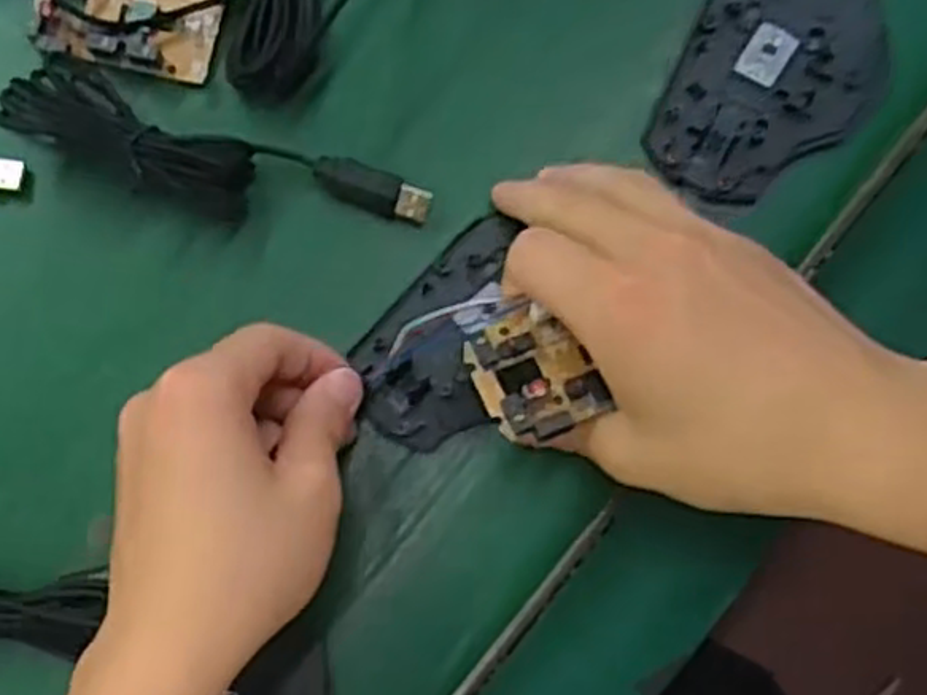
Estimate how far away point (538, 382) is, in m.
0.35
